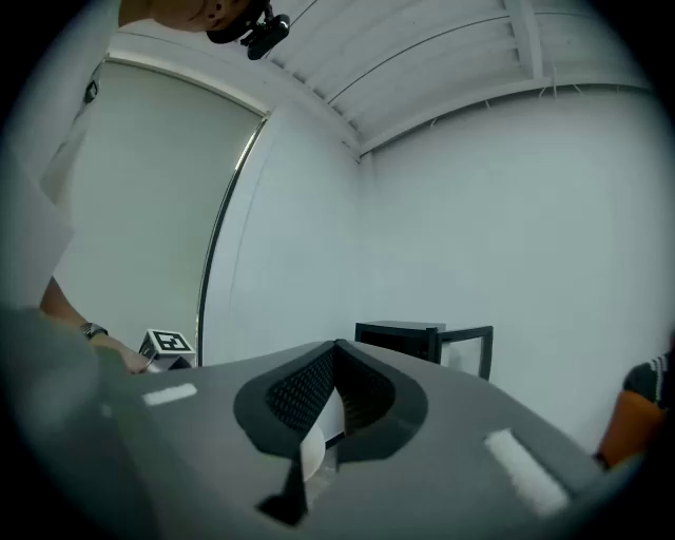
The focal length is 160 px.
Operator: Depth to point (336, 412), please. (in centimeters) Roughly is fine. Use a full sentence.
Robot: The depth of point (336, 412) is 92 cm.
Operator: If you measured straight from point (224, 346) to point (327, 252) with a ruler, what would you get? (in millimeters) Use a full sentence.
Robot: The actual distance between point (224, 346) and point (327, 252) is close to 777 mm.
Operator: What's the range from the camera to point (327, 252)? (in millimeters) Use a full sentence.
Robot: Point (327, 252) is at a depth of 1048 mm.
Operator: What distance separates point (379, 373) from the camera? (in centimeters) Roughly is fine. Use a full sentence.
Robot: Point (379, 373) is at a depth of 7 cm.
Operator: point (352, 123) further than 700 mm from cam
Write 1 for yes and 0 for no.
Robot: 1
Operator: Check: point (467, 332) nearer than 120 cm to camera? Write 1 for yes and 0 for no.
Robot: 1
